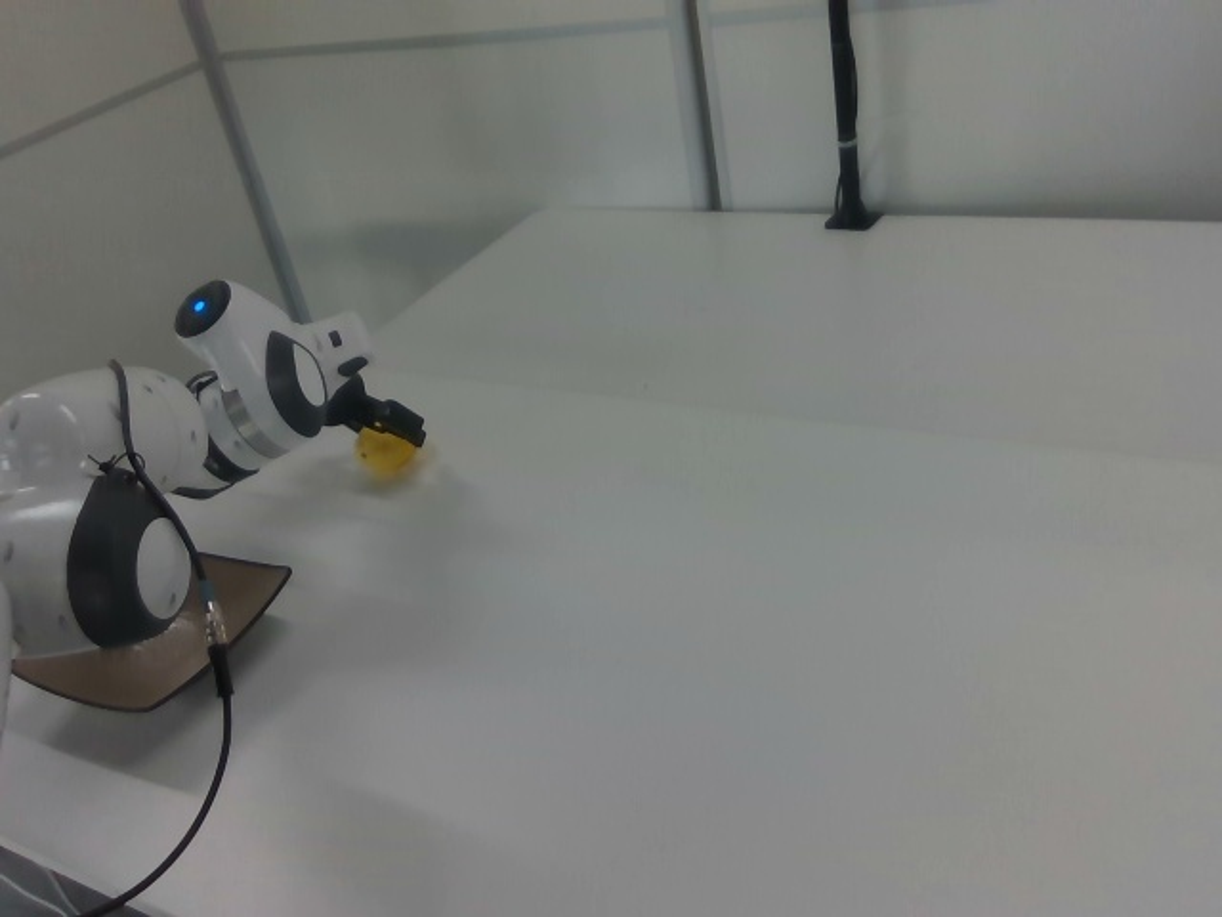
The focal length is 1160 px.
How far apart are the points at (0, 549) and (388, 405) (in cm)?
60.4
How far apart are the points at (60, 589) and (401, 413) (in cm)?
62.3
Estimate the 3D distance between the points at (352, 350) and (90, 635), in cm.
54.6
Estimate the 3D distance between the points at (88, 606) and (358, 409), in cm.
60.0
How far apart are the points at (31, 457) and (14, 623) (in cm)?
12.1
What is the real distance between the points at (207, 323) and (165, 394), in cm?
23.8
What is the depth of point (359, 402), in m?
1.32
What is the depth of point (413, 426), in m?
1.36
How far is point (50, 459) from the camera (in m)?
0.80
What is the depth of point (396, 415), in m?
1.33
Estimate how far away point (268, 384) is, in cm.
111.7
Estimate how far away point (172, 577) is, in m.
0.78
